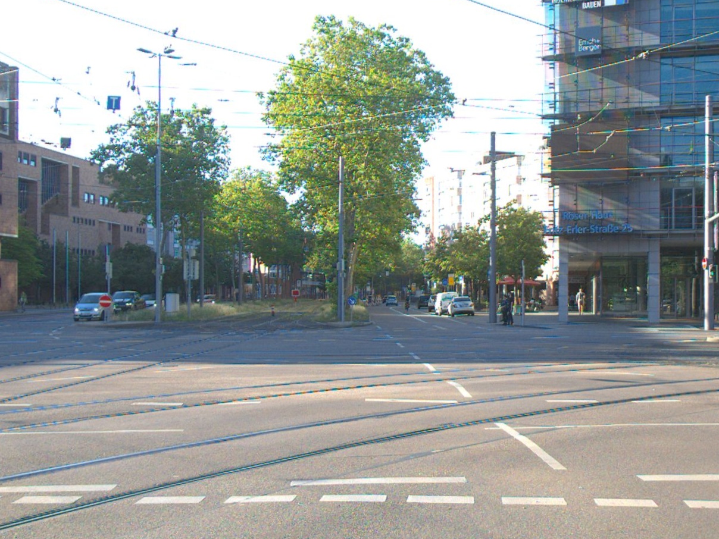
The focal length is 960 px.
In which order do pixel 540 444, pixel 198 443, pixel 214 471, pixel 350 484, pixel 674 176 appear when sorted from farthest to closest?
pixel 674 176 > pixel 198 443 > pixel 540 444 > pixel 214 471 > pixel 350 484

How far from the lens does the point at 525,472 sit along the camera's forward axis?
27.7 ft

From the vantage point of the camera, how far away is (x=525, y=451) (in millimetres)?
9584

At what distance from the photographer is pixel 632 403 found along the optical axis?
14.2 meters

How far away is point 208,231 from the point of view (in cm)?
7481

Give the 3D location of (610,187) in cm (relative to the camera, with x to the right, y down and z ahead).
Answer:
(1439, -451, 5433)

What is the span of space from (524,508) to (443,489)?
94 centimetres

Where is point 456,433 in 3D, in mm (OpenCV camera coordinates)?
(1119, 1815, 11037)

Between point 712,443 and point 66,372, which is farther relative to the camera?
point 66,372

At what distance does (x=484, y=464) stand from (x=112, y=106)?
617 inches

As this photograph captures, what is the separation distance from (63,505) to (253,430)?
4.17 m

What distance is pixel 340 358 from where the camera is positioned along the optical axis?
83.2 ft

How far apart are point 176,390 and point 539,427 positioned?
7.45m

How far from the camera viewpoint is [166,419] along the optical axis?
12464 mm

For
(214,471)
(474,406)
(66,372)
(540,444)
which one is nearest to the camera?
(214,471)

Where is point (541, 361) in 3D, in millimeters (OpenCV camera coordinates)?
(4499, 2171, 23521)

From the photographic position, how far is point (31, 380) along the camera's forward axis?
19.0m

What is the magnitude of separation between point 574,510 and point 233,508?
2.51 metres

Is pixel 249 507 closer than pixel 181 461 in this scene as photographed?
Yes

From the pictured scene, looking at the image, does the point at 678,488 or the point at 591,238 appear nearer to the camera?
the point at 678,488

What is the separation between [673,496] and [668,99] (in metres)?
48.0

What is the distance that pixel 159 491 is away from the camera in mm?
8064

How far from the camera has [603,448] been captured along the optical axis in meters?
9.69
